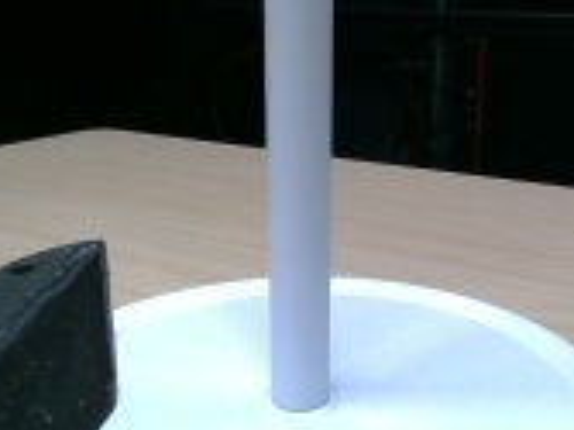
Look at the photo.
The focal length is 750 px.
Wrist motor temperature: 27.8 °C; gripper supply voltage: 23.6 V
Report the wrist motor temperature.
The wrist motor temperature is 27.8 °C.

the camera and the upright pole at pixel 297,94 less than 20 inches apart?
Yes.

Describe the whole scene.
A pale upright cylinder stands on a round white base, which sits on a light wood-grain tabletop. A dark, angular piece, probably part of the gripper, enters from the lower left. The background is mostly black, with a few faint lines and a thin orange-red vertical streak on the right.

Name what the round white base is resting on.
A light wood-coloured table

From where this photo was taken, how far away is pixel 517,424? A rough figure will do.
8 inches.

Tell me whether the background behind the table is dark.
Yes, the background behind the table is very dark.

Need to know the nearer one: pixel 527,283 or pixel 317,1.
Pixel 317,1.

